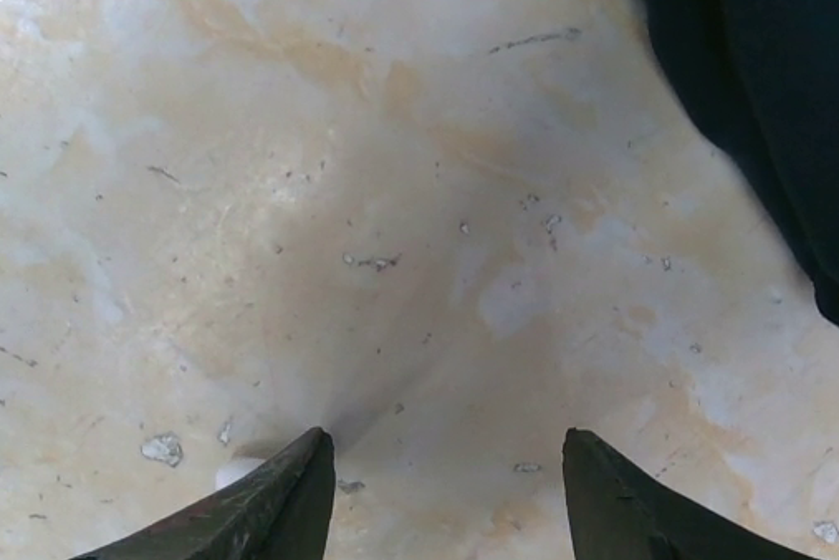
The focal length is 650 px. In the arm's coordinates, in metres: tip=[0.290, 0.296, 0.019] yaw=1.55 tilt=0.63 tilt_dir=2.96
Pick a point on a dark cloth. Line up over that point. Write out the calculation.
Dark cloth: pixel (836, 68)
Where the gripper would land: (451, 431)
Gap right in the image ≈ 0.062 m
Gap up in the image ≈ 0.076 m
Image right, in the arm's axes = (cos(yaw), sin(yaw)) = (cos(1.55), sin(1.55)) = (0.021, 1.000)
Image up, in the arm's axes = (-sin(yaw), cos(yaw)) = (-1.000, 0.021)
Move = gap right × image right + gap up × image up = 0.062 × (0.021, 1.000) + 0.076 × (-1.000, 0.021) = (-0.075, 0.064) m
New position = tip + move = (0.290, 0.296) + (-0.075, 0.064) = (0.215, 0.360) m
Length of the move = √((-0.075)² + 0.064²) = 0.099 m
Lined up before moving (within 0.02 m)? 0.099 ≥ 0.02, so no
